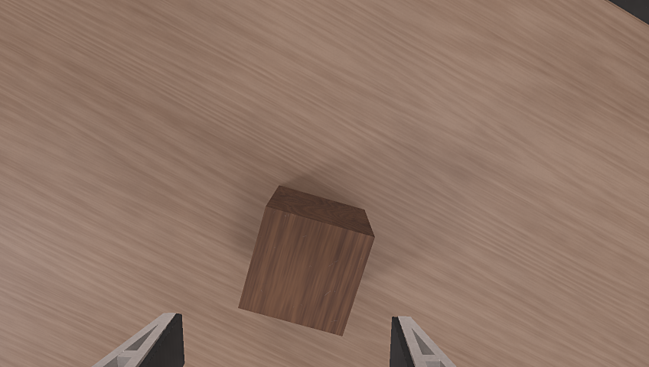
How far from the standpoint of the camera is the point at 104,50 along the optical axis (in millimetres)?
195

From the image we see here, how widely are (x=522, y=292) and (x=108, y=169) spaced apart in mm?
226

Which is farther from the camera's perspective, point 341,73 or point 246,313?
point 246,313

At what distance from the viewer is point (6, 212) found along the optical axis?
0.210 metres

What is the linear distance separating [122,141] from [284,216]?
0.101m

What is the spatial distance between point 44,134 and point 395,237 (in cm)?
18.5

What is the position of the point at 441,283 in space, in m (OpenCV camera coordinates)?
(0.062, 0.053, 0.215)

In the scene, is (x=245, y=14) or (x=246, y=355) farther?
(x=246, y=355)

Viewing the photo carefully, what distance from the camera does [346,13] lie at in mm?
191

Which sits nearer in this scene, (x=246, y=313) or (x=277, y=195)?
(x=277, y=195)

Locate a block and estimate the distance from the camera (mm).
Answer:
(308, 261), 165 mm

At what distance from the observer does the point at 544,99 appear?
0.648 feet

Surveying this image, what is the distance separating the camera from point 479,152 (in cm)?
20.3

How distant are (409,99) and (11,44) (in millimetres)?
194

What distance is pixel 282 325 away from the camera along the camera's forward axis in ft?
0.722

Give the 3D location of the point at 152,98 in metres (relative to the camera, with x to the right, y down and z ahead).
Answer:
(-0.085, -0.042, 0.199)

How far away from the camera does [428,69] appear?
7.69 inches

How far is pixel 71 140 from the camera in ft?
0.665
